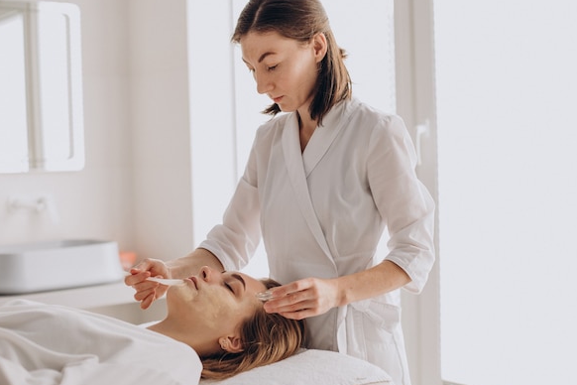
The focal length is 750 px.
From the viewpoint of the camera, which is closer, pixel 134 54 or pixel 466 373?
pixel 466 373

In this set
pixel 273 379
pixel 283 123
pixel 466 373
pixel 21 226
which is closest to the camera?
pixel 273 379

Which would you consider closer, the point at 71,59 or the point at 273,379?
the point at 273,379

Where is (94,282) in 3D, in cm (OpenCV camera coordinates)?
(-76, 35, 293)

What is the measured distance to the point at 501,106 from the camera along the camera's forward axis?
2.13 meters

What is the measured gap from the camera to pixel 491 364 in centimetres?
217

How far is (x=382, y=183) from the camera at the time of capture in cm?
165

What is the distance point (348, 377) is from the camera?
5.10ft

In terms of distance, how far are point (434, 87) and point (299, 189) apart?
75cm

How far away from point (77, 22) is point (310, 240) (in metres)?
2.07

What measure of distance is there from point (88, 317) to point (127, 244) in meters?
1.93

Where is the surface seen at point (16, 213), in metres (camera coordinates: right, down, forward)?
(-1.16, 0.09, 3.21)

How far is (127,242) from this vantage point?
3.49 meters

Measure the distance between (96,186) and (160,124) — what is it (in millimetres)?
436

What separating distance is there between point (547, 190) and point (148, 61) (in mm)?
1943

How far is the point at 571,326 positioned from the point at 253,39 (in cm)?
110

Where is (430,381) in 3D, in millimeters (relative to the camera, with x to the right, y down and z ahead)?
(442, 586, 2340)

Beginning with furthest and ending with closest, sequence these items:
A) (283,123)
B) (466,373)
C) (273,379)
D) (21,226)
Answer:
(21,226) > (466,373) > (283,123) > (273,379)

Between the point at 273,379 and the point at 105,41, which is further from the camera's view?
the point at 105,41

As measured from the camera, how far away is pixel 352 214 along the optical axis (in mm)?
1679

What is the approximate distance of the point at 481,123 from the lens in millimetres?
2182

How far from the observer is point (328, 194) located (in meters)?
1.70

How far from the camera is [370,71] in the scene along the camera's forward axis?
2503mm
